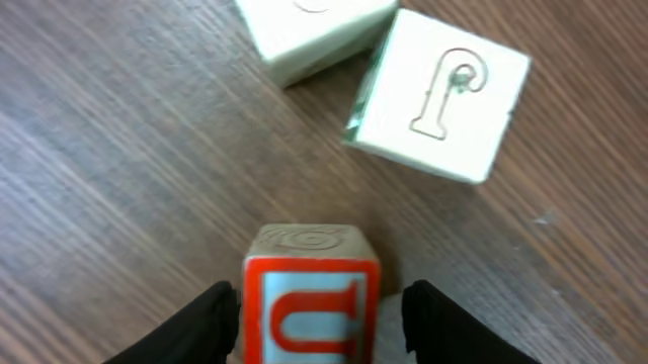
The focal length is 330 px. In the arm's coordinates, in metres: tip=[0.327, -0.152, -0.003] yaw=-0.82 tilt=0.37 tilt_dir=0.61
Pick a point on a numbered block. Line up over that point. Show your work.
Numbered block: at (311, 269)
Going straight down, the gripper lands at: (321, 298)
Offset right in the picture ≈ -0.003 m
Offset up in the picture ≈ 0.017 m
Picture right, in the arm's axes = (cos(yaw), sin(yaw)) = (cos(-0.82), sin(-0.82)) = (0.682, -0.731)
Picture up, in the arm's axes = (-sin(yaw), cos(yaw)) = (0.731, 0.682)
Move = offset right × picture right + offset up × picture up = -0.003 × (0.682, -0.731) + 0.017 × (0.731, 0.682) = (0.010, 0.014) m
New position = tip + move = (0.327, -0.152) + (0.010, 0.014) = (0.337, -0.138) m
Length of the move = √(0.010² + 0.014²) = 0.017 m
Lined up before the move (within 0.02 m)? 0.017 < 0.02, so yes
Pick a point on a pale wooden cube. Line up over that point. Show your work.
Pale wooden cube: at (309, 31)
Going straight down, the gripper lands at: (321, 298)
Offset right in the picture ≈ -0.004 m
Offset up in the picture ≈ 0.067 m
Picture right, in the arm's axes = (cos(yaw), sin(yaw)) = (cos(-0.82), sin(-0.82)) = (0.682, -0.731)
Picture up, in the arm's axes = (-sin(yaw), cos(yaw)) = (0.731, 0.682)
Move = offset right × picture right + offset up × picture up = -0.004 × (0.682, -0.731) + 0.067 × (0.731, 0.682) = (0.046, 0.049) m
New position = tip + move = (0.327, -0.152) + (0.046, 0.049) = (0.373, -0.103) m
Length of the move = √(0.046² + 0.049²) = 0.067 m
Lined up before the move (within 0.02 m)? 0.067 ≥ 0.02, so no
